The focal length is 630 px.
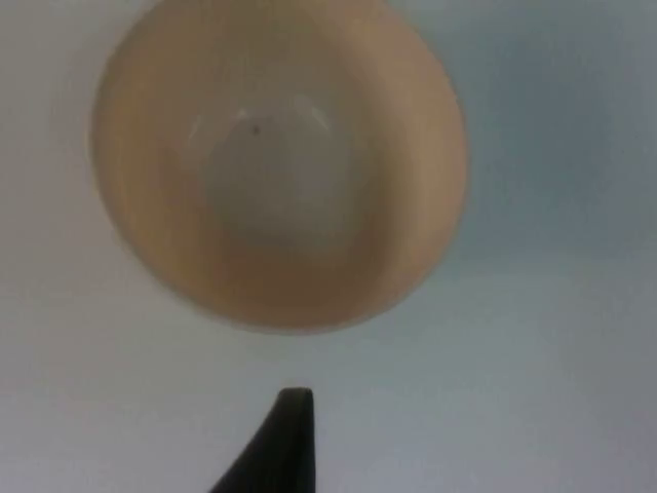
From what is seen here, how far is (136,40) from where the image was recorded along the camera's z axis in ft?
0.791

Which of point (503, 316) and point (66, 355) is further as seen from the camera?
point (503, 316)

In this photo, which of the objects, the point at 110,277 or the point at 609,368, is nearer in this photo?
the point at 110,277

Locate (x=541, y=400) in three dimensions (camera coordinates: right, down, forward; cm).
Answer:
(10.7, 7.3, 32.5)

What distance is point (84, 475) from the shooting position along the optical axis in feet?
0.891

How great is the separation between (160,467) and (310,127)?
0.173 metres

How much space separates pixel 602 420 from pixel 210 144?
0.801 ft

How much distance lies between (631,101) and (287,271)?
220 millimetres

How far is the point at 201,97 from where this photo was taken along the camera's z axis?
0.941 feet

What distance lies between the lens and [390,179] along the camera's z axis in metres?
0.301

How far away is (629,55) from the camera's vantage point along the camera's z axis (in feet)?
1.179

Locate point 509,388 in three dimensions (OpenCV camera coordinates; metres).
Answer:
(0.090, 0.067, 0.322)

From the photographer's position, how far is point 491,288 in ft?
1.067

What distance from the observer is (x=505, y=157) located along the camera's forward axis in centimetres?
33.5

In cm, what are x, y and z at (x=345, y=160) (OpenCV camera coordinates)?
(0.6, -4.8, 31.2)

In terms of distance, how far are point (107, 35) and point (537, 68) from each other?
0.222 m

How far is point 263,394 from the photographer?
293 mm

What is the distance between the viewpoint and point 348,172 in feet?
1.021

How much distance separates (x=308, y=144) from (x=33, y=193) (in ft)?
0.417

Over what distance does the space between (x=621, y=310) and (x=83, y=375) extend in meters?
0.272

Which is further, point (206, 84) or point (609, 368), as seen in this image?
point (609, 368)
